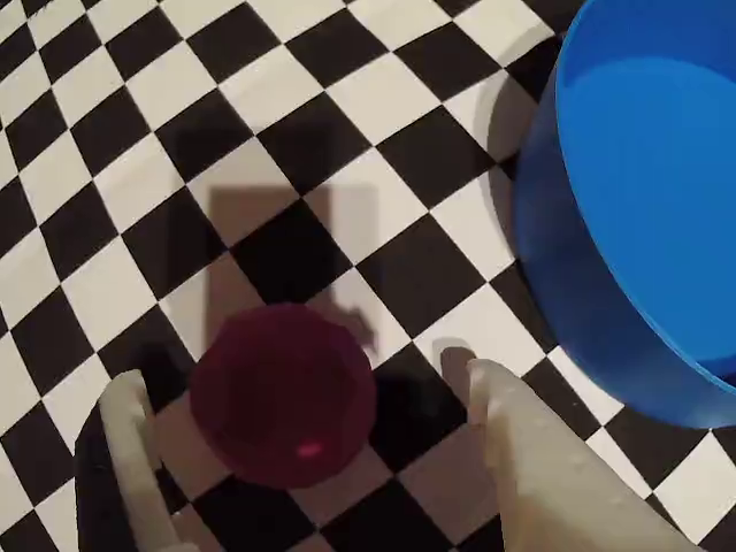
The spot at (396, 23) is further than the spot at (191, 329) by how much? A rough figure will do.

about 1 in

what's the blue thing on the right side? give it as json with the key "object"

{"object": "round open container, like a bowl or tub"}

how far away is the box at (644, 219) from the camera in this shot
A rough figure will do.

about 6 in

The pink ball at (282, 395) — depth? A rough figure will do.

about 4 in

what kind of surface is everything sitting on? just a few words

black and white checkered surface

Please compute the straight-line distance between the pink ball at (282, 395) and the box at (644, 219). A rough figure will do.

about 4 in

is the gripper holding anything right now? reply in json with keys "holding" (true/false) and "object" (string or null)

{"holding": false, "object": null}

